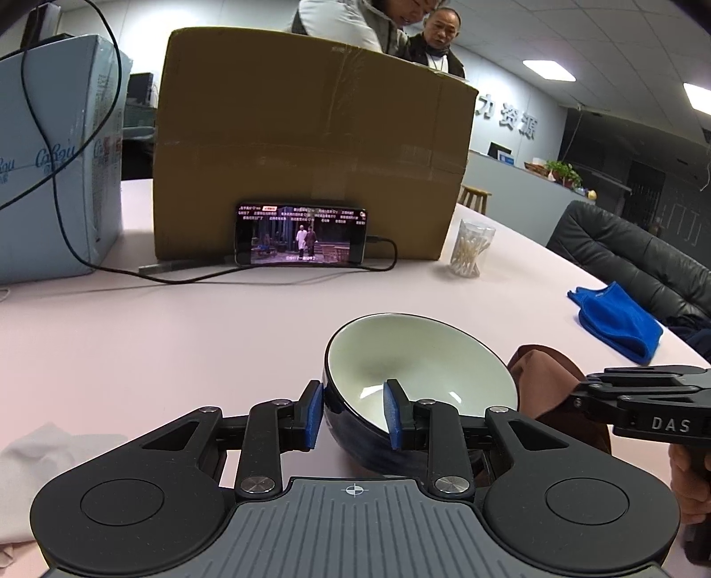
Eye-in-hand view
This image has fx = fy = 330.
pixel [512, 85] observed depth: 392.0 cm
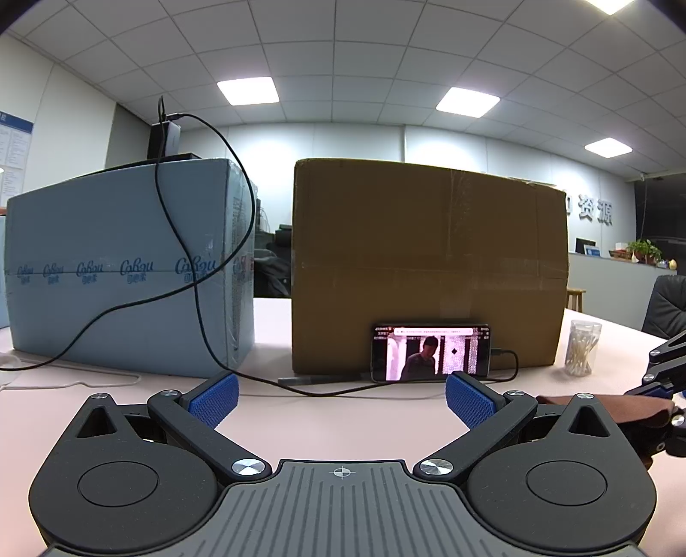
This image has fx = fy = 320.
pixel [127, 119] observed depth: 274.5 cm
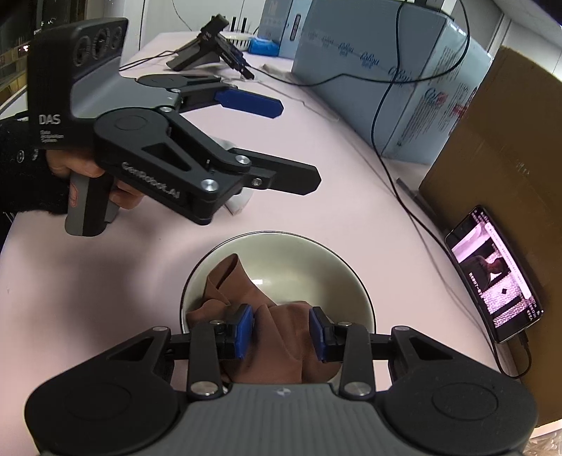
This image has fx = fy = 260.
pixel [285, 166] observed depth: 12.3 cm
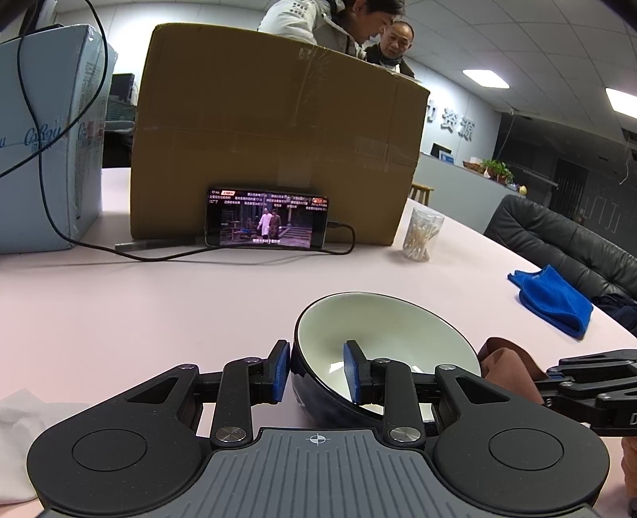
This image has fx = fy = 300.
pixel [438, 177] observed depth: 307.5 cm
